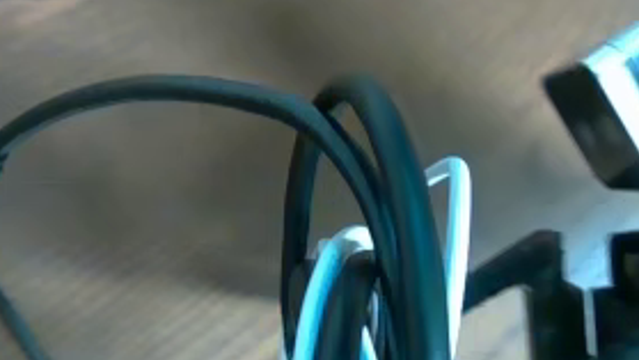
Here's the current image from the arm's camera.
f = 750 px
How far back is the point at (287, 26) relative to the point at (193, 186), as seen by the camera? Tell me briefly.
About 2.2 in further away.
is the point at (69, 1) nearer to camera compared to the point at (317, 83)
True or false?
true
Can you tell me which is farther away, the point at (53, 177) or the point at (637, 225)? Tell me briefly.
Farther: the point at (637, 225)
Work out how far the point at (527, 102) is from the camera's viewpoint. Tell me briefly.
Depth: 17.9 in.
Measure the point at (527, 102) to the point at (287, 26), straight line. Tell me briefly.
Around 6.6 in.
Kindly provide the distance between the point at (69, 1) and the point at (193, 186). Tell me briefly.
roughly 3.6 in
